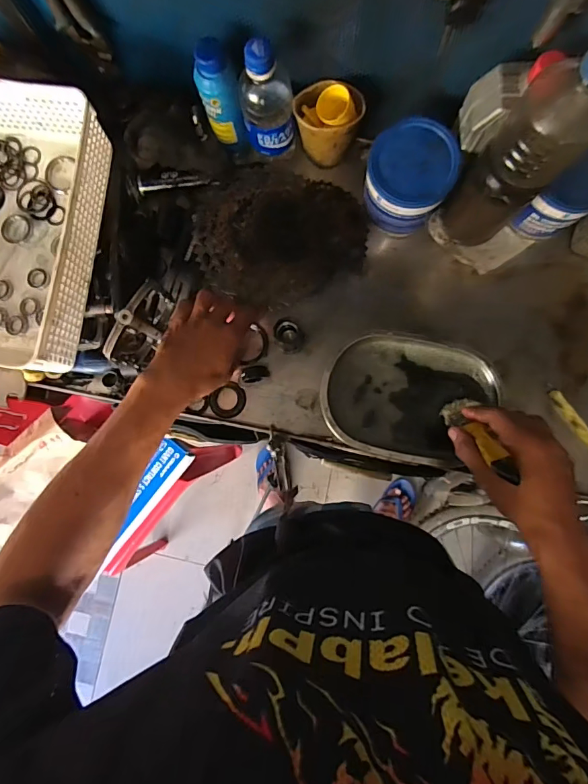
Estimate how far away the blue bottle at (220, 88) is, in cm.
53.3
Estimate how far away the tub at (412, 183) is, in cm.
52.9
